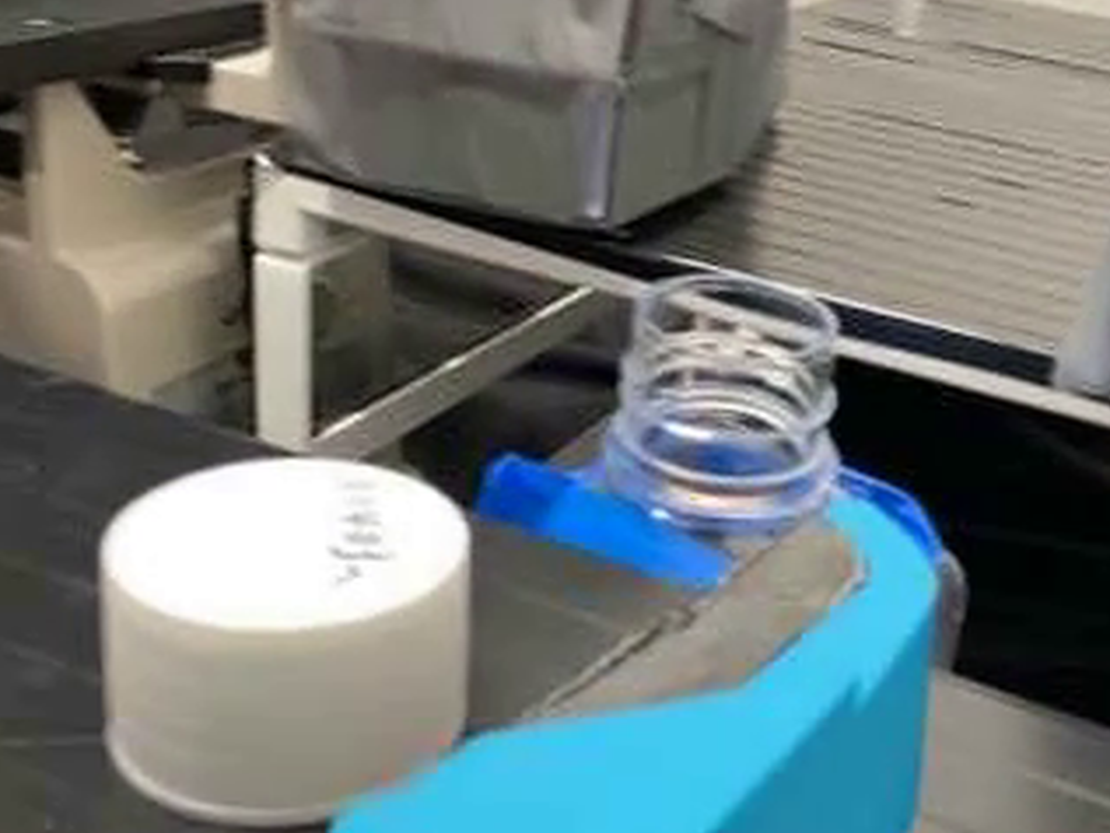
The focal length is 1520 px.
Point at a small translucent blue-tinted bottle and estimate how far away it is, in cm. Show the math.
Location: (716, 442)
Endpoints: (621, 385), (826, 432)
Size in the image = √((826 - 621)² + (432 - 385)²) = 210 px
Actual size ≈ 3.6 cm
Distance = focal length × actual size / size in the image = 1520 × 3.6 / 210 = 26.1 cm
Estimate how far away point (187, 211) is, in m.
0.434
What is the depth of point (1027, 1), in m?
0.838
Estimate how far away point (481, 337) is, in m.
0.522
